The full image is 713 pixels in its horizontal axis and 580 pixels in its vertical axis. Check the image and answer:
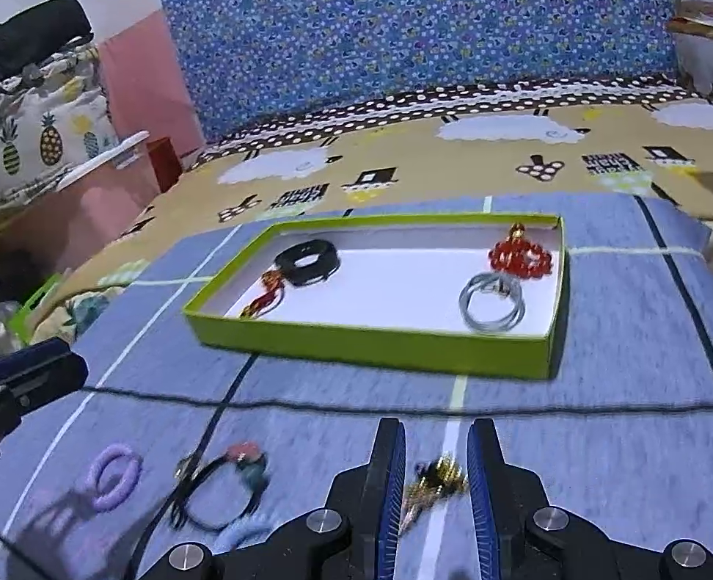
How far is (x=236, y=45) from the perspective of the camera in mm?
1374

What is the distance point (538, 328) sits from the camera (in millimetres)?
273

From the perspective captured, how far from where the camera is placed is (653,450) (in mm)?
175

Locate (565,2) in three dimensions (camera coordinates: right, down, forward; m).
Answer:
(0.595, -0.907, 1.078)

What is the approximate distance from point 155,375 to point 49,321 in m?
0.66

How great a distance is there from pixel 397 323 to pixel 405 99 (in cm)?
118.6

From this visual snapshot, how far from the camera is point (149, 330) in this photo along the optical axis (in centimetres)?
41.3

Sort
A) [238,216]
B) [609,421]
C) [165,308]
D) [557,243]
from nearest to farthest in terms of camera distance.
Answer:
[609,421] < [557,243] < [165,308] < [238,216]

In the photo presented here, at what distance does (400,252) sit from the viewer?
0.40 m

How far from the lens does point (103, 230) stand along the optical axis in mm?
1075

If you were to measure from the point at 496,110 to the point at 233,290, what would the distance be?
95.9cm

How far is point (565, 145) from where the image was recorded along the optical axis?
77.3cm

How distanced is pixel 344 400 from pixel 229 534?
10.6 cm

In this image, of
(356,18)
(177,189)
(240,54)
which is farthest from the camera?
(240,54)

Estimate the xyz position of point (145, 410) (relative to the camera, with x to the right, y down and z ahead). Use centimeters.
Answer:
(-16.4, 8.7, 31.0)

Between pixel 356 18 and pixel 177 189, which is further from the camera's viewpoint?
pixel 356 18

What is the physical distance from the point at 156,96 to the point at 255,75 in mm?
424

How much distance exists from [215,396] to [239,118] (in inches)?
56.66

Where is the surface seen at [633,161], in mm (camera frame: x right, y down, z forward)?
(461, -231, 644)

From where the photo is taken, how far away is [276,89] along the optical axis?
4.729 feet

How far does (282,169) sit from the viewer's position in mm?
1014

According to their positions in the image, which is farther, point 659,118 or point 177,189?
point 177,189

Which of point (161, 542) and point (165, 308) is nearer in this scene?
point (161, 542)
